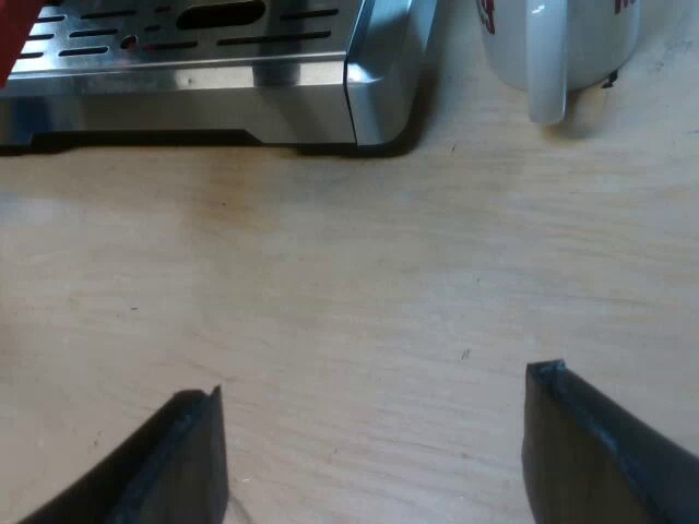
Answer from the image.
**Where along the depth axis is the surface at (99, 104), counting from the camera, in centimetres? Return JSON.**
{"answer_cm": 38.6}

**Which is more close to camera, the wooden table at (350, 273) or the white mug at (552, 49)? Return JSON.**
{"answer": "white mug"}

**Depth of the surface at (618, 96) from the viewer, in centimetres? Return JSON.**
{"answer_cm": 34.0}

